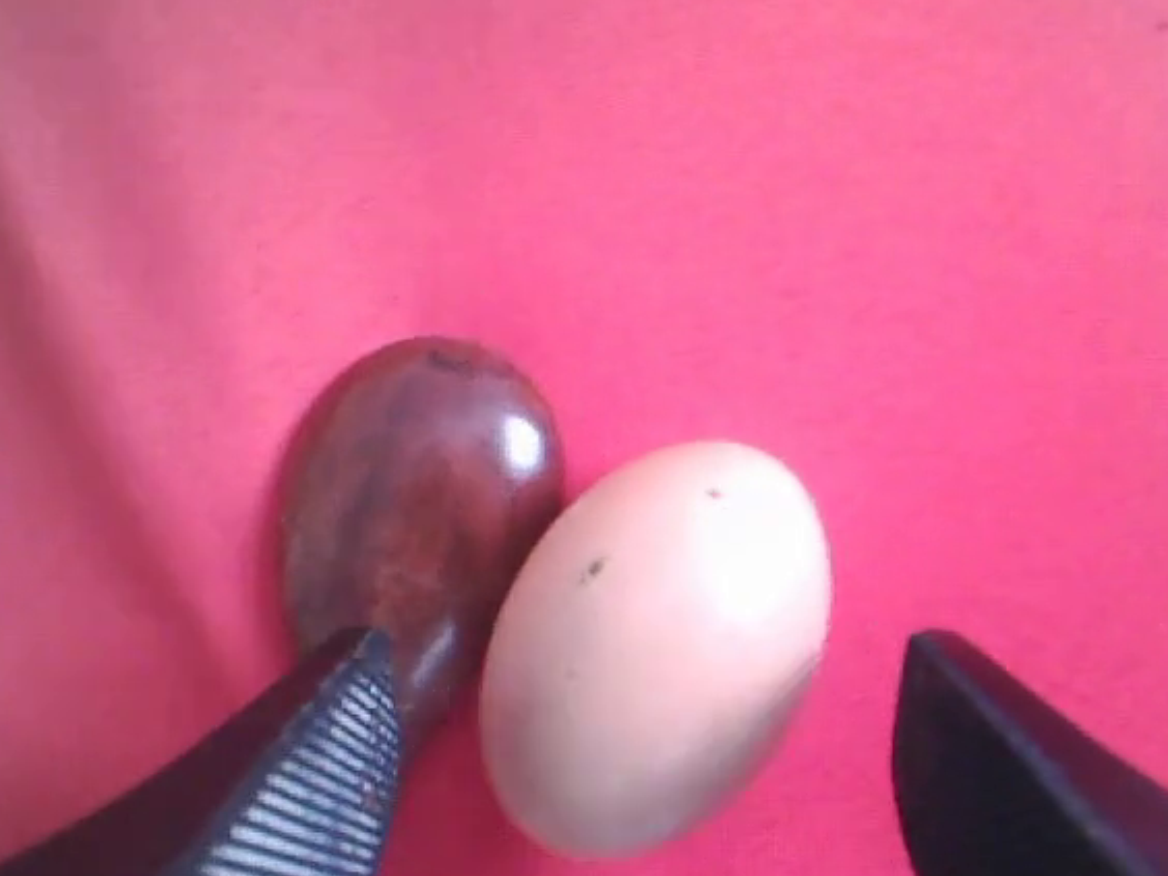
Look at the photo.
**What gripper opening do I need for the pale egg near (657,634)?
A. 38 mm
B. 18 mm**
A

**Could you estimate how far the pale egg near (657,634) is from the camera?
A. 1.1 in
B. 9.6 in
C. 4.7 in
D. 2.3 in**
C

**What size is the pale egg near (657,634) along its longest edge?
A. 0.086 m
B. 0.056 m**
B

